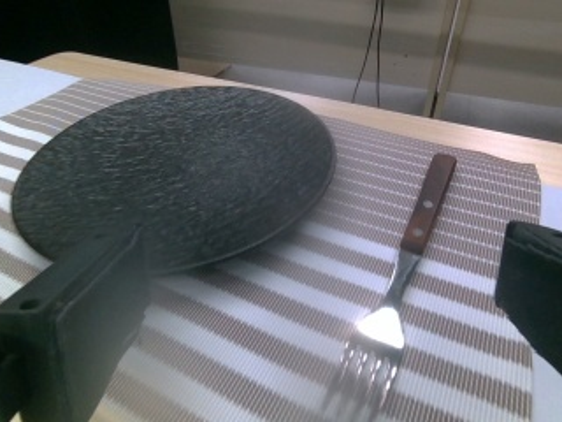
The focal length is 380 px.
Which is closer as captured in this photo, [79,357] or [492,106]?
[79,357]

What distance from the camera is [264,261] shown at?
0.697 feet

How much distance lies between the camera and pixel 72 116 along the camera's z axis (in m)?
0.354

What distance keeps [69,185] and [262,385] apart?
18.4cm

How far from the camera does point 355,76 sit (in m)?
1.339

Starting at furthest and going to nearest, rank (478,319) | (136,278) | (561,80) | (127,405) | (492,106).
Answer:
(492,106) → (561,80) → (478,319) → (127,405) → (136,278)

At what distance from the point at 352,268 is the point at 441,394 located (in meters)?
0.073

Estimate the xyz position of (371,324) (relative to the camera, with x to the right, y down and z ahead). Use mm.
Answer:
(43, 53, 179)

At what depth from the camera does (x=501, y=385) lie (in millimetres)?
155

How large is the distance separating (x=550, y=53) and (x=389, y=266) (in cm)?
126.8

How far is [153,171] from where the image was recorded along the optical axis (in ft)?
0.885

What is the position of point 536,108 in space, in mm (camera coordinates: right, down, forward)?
(820, -330, 1202)

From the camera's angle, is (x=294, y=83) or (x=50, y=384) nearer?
(x=50, y=384)

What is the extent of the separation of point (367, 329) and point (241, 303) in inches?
2.47

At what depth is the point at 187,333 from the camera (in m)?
0.181

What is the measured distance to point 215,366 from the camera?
0.549ft

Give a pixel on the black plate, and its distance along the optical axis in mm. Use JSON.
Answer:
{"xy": [171, 173], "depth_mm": 267}

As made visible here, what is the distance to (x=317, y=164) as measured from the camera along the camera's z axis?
244mm
